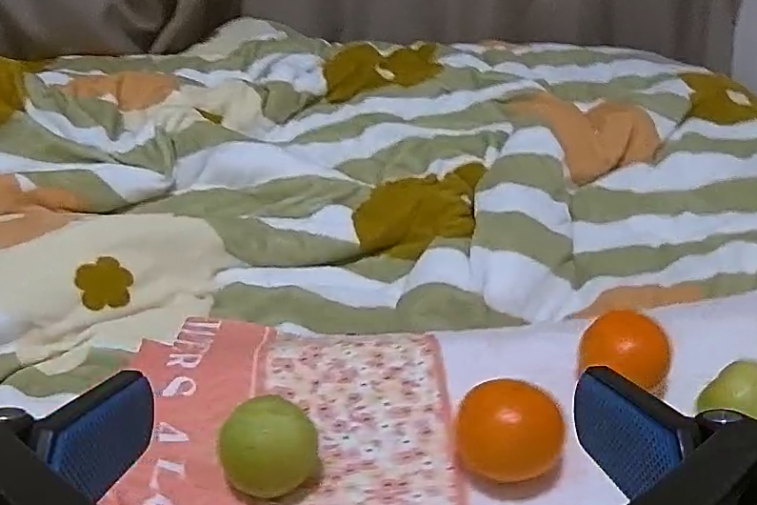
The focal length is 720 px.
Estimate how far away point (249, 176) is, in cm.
94.5
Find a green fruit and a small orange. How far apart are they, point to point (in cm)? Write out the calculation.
Green fruit: at (268, 441), depth ≈ 33.6 cm
Small orange: at (510, 428), depth ≈ 33.8 cm
Offset across the image ≈ 12.0 cm
Depth offset = 33.8 - 33.6 = 0.2 cm
Distance = √(offset across the image² + depth offset²) = √(12.0² + 0.2²) = 12.0 cm
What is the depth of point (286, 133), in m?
1.088
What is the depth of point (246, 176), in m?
0.946
